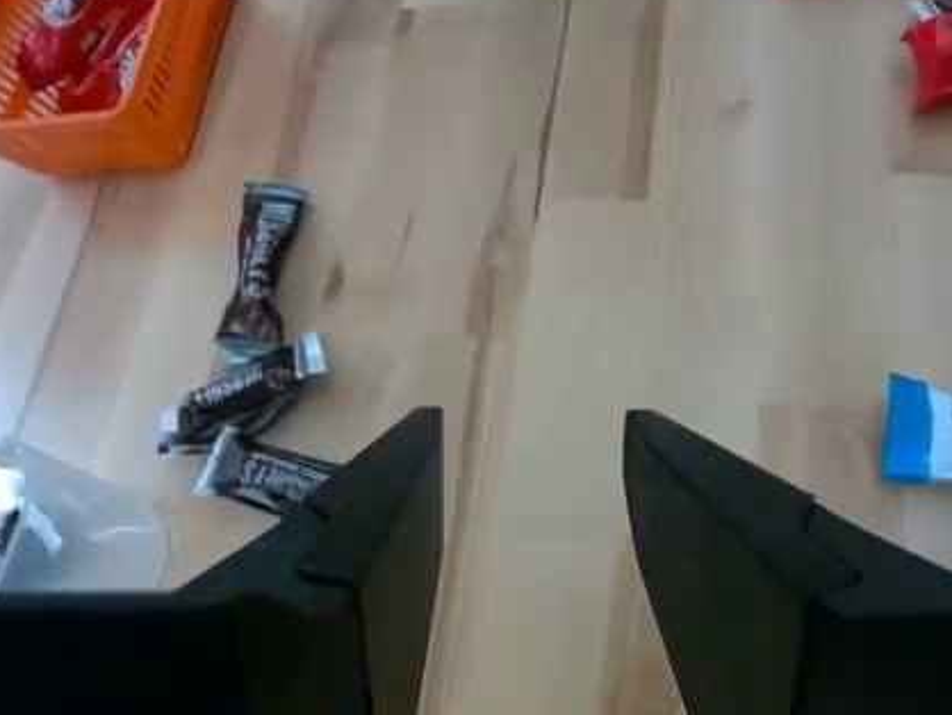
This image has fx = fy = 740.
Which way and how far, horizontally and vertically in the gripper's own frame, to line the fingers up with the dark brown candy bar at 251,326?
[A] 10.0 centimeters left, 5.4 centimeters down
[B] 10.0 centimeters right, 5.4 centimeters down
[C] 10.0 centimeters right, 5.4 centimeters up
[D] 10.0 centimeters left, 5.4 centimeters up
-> A
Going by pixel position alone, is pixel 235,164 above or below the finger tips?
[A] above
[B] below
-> A
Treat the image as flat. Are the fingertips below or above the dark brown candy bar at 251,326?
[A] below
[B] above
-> A
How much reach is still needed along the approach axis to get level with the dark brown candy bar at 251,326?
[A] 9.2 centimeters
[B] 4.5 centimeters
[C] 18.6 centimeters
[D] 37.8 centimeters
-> C
